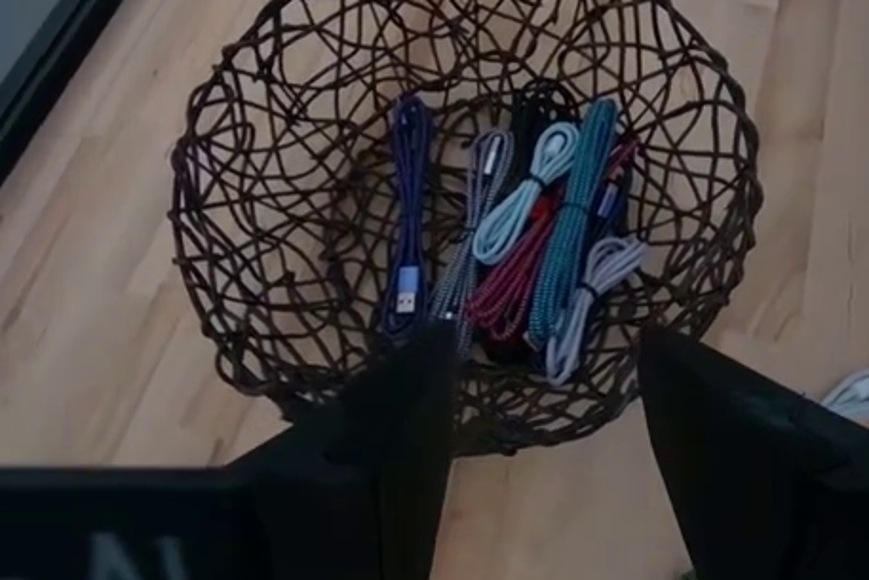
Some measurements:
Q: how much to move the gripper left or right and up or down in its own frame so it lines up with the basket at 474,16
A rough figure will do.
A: It's 3 cm to the left and 6 cm up in the gripper's frame.
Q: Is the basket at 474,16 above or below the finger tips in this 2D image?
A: In the 2D image, the basket at 474,16 is above the finger tips.
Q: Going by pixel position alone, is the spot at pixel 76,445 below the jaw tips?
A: Yes.
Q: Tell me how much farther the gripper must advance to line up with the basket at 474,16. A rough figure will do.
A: About 37 cm along the axis.
